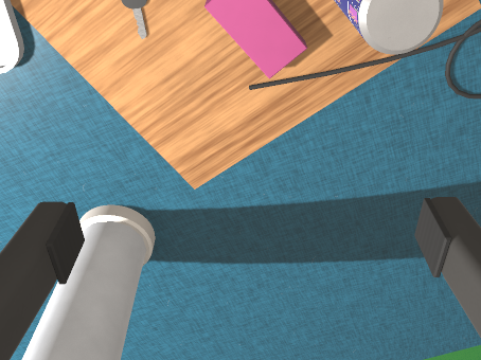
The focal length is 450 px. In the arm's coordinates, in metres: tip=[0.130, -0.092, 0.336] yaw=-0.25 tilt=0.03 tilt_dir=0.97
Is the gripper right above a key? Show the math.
Key: at (135, 2)
Going straight down, the gripper lands at: (246, 6)
Gap right in the picture ≈ -0.097 m
Gap up in the picture ≈ -0.002 m
Picture right, in the arm's axes = (cos(yaw), sin(yaw)) = (cos(-0.25), sin(-0.25)) = (0.969, -0.247)
Picture up, in the arm's axes = (-sin(yaw), cos(yaw)) = (0.247, 0.969)
Move = gap right × picture right + gap up × picture up = -0.097 × (0.969, -0.247) + (-0.002) × (0.247, 0.969) = (-0.094, 0.022) m
New position = tip + move = (0.130, -0.092) + (-0.094, 0.022) = (0.036, -0.070) m
Length of the move = √((-0.094)² + 0.022²) = 0.097 m
Lined up (within 0.02 m)? 0.097 ≥ 0.02, so no
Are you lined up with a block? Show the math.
Block: at (255, 22)
Going straight down, the gripper lands at: (246, 6)
Gap right in the picture ≈ 0.009 m
Gap up in the picture ≈ -0.013 m
Picture right, in the arm's axes = (cos(yaw), sin(yaw)) = (cos(-0.25), sin(-0.25)) = (0.969, -0.247)
Picture up, in the arm's axes = (-sin(yaw), cos(yaw)) = (0.247, 0.969)
Move = gap right × picture right + gap up × picture up = 0.009 × (0.969, -0.247) + (-0.013) × (0.247, 0.969) = (0.006, -0.015) m
New position = tip + move = (0.130, -0.092) + (0.006, -0.015) = (0.136, -0.107) m
Length of the move = √(0.006² + (-0.015)²) = 0.016 m
Lined up (within 0.02 m)? 0.016 < 0.02, so yes
